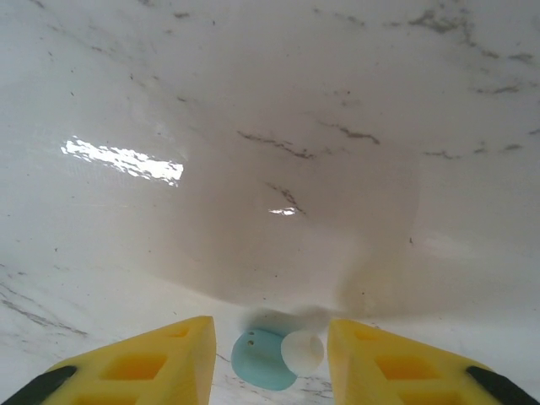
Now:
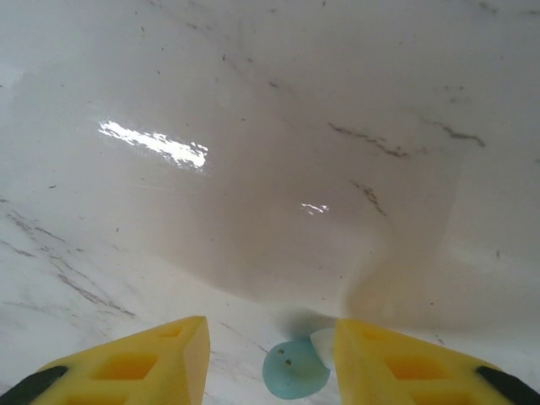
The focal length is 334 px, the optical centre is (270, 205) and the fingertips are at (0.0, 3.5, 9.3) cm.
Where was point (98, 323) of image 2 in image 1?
[50, 346]
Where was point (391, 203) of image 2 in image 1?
[307, 202]
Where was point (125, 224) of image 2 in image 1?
[63, 243]
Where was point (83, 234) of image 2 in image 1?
[21, 256]
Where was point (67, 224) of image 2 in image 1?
[5, 248]
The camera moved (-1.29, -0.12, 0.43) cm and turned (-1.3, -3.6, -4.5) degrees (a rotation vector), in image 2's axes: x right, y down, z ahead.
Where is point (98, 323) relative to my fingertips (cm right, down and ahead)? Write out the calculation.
Match in image 1: (50, 346)
Lens distortion: small
With the camera's turn undone = (50, 346) rotated by (1.3, 3.6, 4.5) degrees = (71, 316)
Parallax in x = 71 − 98 = -27 px
Pixels from centre = 71 − 270 = -199 px
Depth = (focal length × move right − pixels from centre × move ahead) ÷ parallax = (334 × (-1.29) − (-199) × 0.43) ÷ (-27) = (-430.86 − (-85.57)) ÷ (-27) = -345.29 ÷ (-27) = 12.8 cm
Right of the camera = (x − centre x) × depth ÷ focal length = (98 − 270) × 12.8 ÷ 334 = -6.6 cm
Down from the camera = (y − centre y) × depth ÷ focal length = (323 − 205) × 12.8 ÷ 334 = 4.5 cm
Offset = (right, down, depth) − fingertips = (-6.6, 4.5, 12.8) − (0.0, 3.5, 9.3) = (-6.6, 1.0, 3.5) cm
Would closing now pinch that exact spot? no
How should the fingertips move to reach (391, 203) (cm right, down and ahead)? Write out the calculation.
Match in image 1: (307, 202)
Lens distortion: small
With the camera's turn undone = (307, 202) rotated by (1.3, 3.6, 4.5) degrees = (329, 198)
Parallax in x = 329 − 391 = -62 px
Pixels from centre = 329 − 270 = 59 px
Depth = (focal length × move right − pixels from centre × move ahead) ÷ parallax = (334 × (-1.29) − 59 × 0.43) ÷ (-62) = (-430.86 − 25.37) ÷ (-62) = -456.23 ÷ (-62) = 7.4 cm
Right of the camera = (x − centre x) × depth ÷ focal length = (391 − 270) × 7.4 ÷ 334 = 2.7 cm
Down from the camera = (y − centre y) × depth ÷ focal length = (203 − 205) × 7.4 ÷ 334 = 0.0 cm
Offset = (right, down, depth) − fingertips = (2.7, 0.0, 7.4) − (0.0, 3.5, 9.3) = (2.7, -3.5, -1.9) cm
Would closing now pinch that exact spot? no
